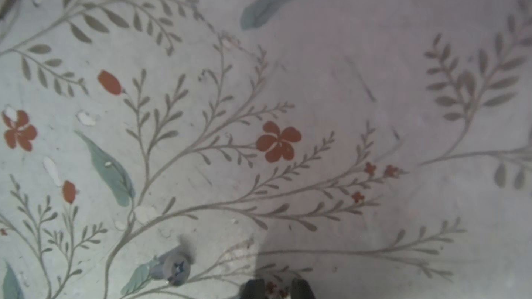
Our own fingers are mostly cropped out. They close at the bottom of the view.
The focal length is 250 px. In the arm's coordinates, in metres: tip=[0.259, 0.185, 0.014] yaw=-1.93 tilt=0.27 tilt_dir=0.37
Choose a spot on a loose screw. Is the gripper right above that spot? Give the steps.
Loose screw: at (176, 267)
Spot straight below the gripper: (279, 287)
Error right in the image: about -0.043 m
Error up in the image: about 0.005 m
Image right, in the arm's axes = (cos(yaw), sin(yaw)) = (cos(-1.93), sin(-1.93)) = (-0.352, -0.936)
Image up, in the arm's axes = (-sin(yaw), cos(yaw)) = (0.936, -0.352)
Move = error right * image right + error up * image up = -0.043 * (-0.352, -0.936) + 0.005 * (0.936, -0.352) = (0.020, 0.038) m
Target = tip + move = (0.259, 0.185) + (0.020, 0.038) = (0.279, 0.223) m
Distance to move = sqrt(0.020^2 + 0.038^2) = 0.043 m
Lined up (within 0.02 m)? 0.043 >= 0.02, so no
